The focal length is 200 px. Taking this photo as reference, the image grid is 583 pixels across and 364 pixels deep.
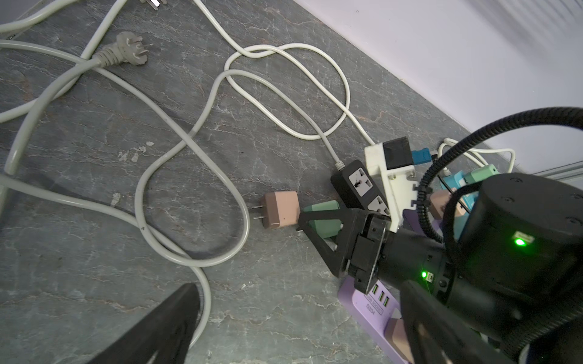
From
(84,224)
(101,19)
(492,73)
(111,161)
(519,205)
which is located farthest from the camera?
(492,73)

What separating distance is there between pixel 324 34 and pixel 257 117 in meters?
0.277

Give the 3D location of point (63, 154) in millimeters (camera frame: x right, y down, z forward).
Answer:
(-238, -23, 209)

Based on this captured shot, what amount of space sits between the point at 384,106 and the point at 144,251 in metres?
0.482

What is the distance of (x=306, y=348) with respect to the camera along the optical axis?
9.62 inches

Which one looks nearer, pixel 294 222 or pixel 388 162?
pixel 388 162

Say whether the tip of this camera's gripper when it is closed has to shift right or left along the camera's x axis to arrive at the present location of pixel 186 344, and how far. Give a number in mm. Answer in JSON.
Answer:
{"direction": "left", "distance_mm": 45}

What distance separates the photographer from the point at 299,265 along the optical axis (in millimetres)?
271

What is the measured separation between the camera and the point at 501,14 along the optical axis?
40.3cm

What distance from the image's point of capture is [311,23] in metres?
0.441

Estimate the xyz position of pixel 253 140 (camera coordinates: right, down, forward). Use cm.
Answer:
(-6.1, -5.2, 30.1)

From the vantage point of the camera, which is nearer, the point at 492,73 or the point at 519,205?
the point at 519,205

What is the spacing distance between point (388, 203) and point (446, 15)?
1.472ft

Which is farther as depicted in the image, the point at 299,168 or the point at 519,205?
the point at 299,168

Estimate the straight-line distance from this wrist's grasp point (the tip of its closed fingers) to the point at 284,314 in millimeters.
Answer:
184

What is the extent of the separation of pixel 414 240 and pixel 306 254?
13.6 cm

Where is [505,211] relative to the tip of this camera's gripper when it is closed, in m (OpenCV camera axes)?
(0.127, -0.032, 0.028)

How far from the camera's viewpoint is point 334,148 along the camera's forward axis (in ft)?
1.175

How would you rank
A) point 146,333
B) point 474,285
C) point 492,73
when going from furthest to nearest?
point 492,73 → point 474,285 → point 146,333

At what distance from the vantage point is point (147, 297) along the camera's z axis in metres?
0.201

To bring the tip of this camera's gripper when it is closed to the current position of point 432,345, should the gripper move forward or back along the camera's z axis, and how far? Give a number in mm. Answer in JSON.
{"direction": "back", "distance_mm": 17}

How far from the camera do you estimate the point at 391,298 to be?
275 millimetres

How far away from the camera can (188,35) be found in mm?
311

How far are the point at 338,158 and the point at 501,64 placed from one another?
469 millimetres

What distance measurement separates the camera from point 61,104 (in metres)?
0.220

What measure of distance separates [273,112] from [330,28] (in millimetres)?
280

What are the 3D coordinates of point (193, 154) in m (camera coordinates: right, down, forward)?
(-0.130, -0.029, 0.261)
